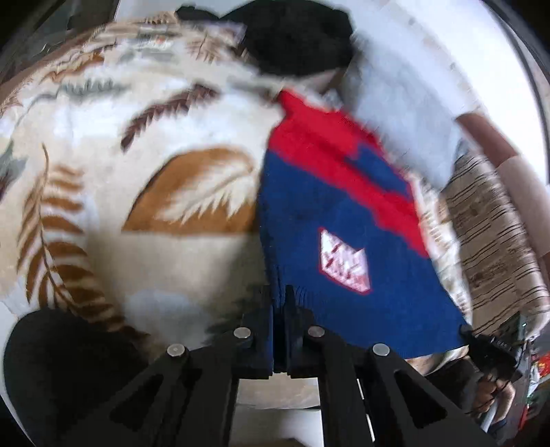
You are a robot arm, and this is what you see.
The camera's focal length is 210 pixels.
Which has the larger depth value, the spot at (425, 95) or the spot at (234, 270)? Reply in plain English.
It's the spot at (425, 95).
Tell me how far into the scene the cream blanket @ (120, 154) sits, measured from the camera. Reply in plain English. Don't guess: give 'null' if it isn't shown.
Depth: 156 mm.
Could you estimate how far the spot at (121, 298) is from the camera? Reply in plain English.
Estimated at 117 mm.
